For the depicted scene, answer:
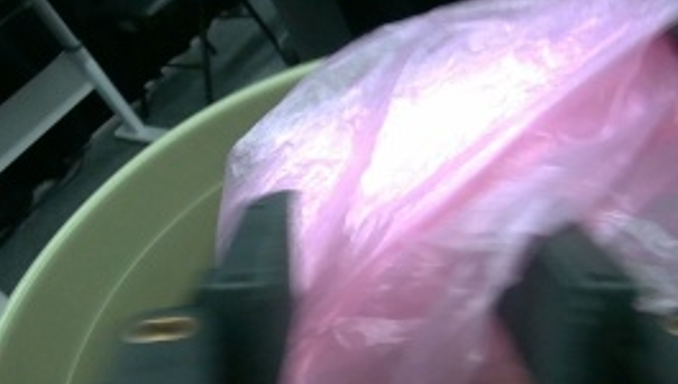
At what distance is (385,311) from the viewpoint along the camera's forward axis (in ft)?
0.321

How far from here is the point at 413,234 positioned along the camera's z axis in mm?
101

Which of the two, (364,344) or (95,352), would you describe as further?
(95,352)

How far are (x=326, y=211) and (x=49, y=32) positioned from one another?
2056mm

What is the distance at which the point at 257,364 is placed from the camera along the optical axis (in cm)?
7.8

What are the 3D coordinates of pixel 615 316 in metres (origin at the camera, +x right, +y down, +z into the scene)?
(0.037, 0.016, 0.072)

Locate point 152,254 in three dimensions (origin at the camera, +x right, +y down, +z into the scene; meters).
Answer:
(-0.080, 0.027, 0.240)

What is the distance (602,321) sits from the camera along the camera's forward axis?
0.235 feet

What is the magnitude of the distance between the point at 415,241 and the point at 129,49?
2.200 m

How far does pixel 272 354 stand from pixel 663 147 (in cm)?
9.5

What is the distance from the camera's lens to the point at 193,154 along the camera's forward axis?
0.241m

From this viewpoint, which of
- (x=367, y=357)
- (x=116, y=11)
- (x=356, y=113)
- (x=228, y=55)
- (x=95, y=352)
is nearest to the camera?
(x=367, y=357)

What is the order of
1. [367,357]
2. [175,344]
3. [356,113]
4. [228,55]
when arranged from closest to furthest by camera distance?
[175,344], [367,357], [356,113], [228,55]

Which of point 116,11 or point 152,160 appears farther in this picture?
point 116,11

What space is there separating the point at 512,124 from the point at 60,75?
2.042m

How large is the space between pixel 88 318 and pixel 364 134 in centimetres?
15.5

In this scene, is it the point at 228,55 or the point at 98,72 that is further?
the point at 228,55

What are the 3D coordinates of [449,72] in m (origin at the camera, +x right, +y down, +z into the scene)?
(0.026, -0.027, 0.130)

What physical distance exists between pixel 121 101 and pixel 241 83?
0.426 metres

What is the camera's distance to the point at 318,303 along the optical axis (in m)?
0.097

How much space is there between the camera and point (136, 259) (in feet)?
0.770

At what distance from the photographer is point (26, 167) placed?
199.0cm

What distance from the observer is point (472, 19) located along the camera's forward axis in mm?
144
